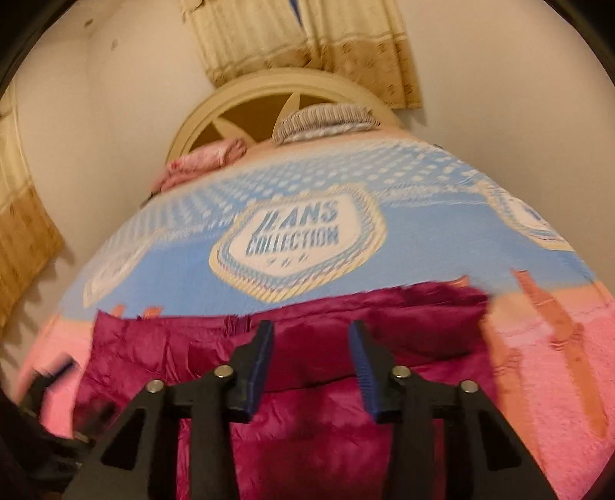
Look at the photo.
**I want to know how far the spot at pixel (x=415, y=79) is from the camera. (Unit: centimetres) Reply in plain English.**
The distance from the camera to the spot at pixel (x=415, y=79) is 109.5 cm.

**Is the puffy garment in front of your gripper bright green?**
No, it's dark pink or maroon.

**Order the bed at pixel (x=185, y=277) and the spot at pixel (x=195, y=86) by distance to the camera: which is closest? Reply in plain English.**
From the camera's viewpoint, the closer of the bed at pixel (x=185, y=277) and the spot at pixel (x=195, y=86) is the bed at pixel (x=185, y=277).

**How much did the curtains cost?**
I can't tell the curtains' price from this photo.

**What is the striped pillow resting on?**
The bed, near the headboard.

